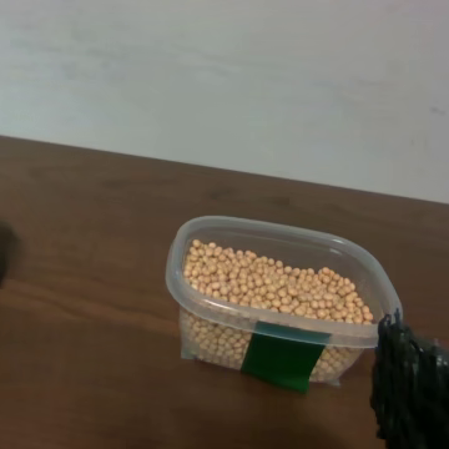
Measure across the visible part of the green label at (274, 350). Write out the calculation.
True size ≈ 4.6 cm
Edges: (249, 342), (314, 363)
Apparent size = √((314 − 249)² + (363 − 342)²) = 68 px
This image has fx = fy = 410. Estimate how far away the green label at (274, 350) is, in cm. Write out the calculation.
Depth = focal length × true size / apparent size = 410 × 4.6 / 68 = 27.7 cm
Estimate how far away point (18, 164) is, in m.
0.555
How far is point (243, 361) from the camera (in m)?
0.275
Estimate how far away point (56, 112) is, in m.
0.595
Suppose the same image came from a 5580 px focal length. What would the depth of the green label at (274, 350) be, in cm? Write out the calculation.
Depth = focal length × true size / apparent size = 5580 × 4.6 / 68 = 377.5 cm
